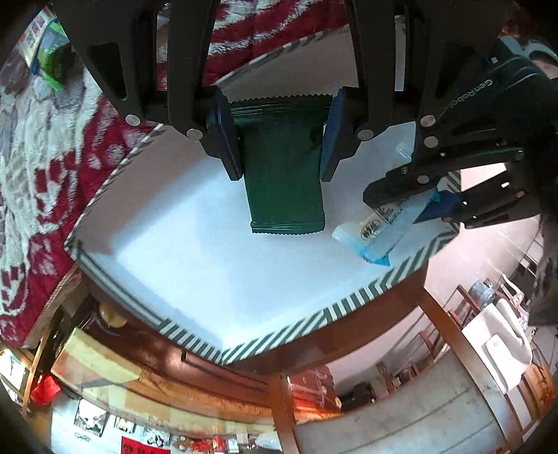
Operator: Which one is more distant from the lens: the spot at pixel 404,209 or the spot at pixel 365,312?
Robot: spot at pixel 365,312
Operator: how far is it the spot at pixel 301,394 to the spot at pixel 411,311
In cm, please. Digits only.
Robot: 79.2
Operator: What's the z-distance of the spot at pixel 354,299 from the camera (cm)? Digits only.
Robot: 20.6
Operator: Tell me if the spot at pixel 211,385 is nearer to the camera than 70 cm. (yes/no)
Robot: yes
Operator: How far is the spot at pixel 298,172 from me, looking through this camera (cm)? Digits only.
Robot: 12.1
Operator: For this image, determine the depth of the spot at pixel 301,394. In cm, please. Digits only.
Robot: 77.4
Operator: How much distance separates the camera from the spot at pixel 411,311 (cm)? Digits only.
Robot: 31.4
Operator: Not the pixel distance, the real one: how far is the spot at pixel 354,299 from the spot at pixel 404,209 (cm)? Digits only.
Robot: 11.4
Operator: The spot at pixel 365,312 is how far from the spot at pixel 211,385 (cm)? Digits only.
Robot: 47.0
